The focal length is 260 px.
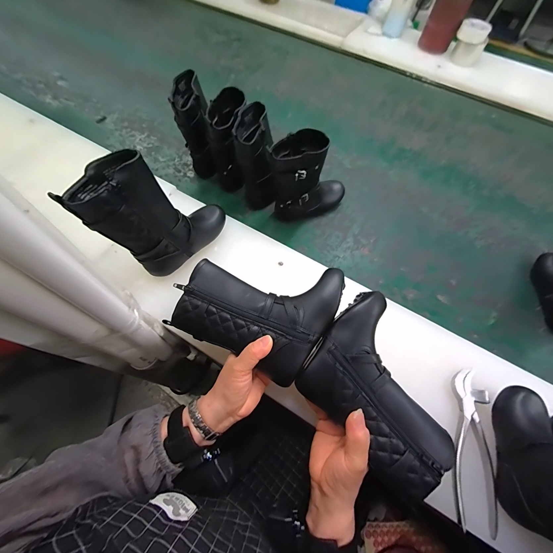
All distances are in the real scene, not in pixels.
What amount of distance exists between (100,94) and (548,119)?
1.427 m

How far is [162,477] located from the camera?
0.312 meters

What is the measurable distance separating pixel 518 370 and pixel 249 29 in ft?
4.369

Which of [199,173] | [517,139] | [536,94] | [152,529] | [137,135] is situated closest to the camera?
[152,529]

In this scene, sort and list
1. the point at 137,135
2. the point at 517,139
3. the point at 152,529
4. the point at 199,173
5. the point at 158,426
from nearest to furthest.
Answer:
the point at 152,529 → the point at 158,426 → the point at 199,173 → the point at 137,135 → the point at 517,139

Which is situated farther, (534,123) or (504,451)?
(534,123)

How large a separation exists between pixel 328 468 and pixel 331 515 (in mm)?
44

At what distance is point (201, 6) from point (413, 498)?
5.170 ft

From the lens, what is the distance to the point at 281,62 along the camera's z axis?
0.908 metres

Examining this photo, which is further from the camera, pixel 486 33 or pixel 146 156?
pixel 486 33

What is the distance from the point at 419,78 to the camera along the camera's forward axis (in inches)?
35.47

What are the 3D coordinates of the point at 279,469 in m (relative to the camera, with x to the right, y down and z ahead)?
(0.006, 0.348, 0.472)

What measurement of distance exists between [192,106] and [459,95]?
897mm

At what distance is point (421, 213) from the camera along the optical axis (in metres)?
0.614

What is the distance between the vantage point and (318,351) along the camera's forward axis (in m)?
0.323

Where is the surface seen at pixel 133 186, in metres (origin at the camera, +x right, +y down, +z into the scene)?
(-0.175, -0.111, 0.322)

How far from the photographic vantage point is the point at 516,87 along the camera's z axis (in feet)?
2.882

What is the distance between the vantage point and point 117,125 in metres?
0.716

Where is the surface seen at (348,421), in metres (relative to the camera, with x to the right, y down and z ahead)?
(0.082, 0.165, 0.297)

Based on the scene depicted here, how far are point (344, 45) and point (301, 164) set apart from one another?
0.819 metres

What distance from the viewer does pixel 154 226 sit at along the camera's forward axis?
37.4cm

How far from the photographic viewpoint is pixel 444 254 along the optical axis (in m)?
0.567

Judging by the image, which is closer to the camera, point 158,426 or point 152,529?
point 152,529
